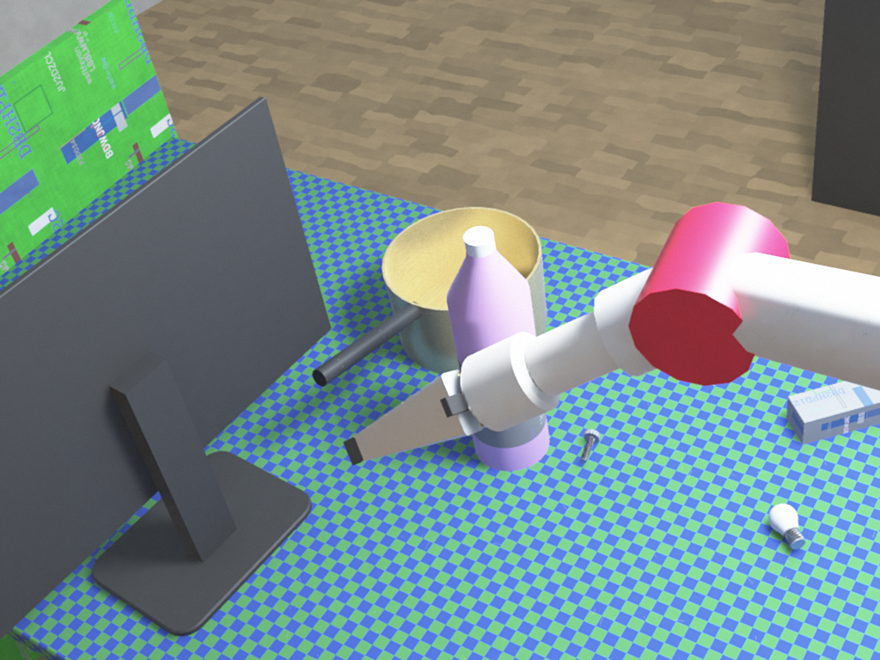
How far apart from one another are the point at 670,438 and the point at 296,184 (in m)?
0.776

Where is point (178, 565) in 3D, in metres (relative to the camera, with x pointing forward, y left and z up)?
(1.362, 0.291, -0.263)

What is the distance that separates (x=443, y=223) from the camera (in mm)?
1603

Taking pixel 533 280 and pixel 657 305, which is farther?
pixel 533 280

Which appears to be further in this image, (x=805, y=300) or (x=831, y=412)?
(x=831, y=412)

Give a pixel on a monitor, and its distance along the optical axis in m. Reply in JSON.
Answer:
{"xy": [155, 385], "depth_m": 1.209}

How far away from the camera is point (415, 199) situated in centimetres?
295.8

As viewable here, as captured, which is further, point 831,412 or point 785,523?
point 831,412

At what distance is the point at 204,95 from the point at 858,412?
2.522m

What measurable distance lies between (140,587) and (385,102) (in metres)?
2.160

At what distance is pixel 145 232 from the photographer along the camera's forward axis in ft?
3.833

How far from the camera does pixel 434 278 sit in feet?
5.415

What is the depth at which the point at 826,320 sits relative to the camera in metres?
0.695

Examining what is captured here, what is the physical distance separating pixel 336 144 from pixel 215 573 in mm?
1989

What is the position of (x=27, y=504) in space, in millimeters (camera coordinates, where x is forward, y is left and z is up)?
(1161, 391, -166)

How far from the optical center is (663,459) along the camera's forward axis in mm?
1384

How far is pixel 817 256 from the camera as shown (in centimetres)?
259.4

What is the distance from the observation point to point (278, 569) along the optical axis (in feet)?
4.432
